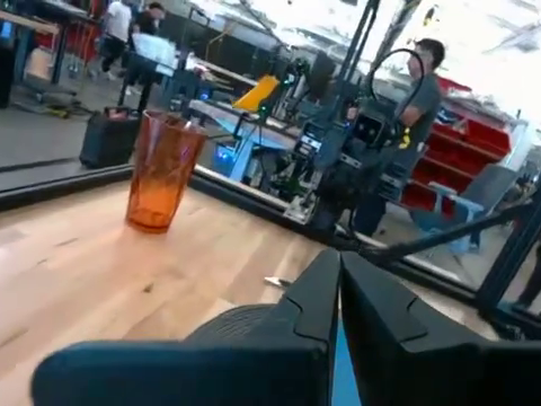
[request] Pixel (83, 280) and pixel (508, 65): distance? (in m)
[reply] 4.63
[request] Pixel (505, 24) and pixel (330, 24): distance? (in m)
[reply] 1.99
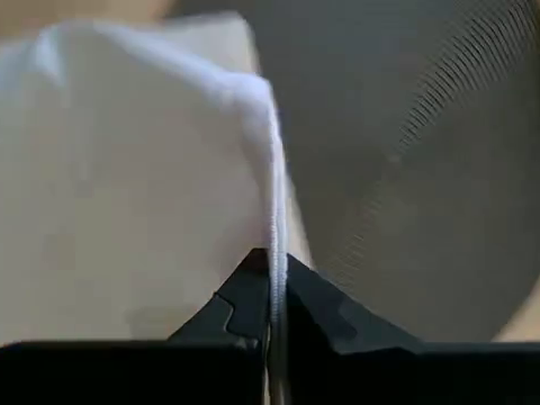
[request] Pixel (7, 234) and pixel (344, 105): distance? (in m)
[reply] 0.22
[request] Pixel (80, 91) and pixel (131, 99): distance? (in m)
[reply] 0.03
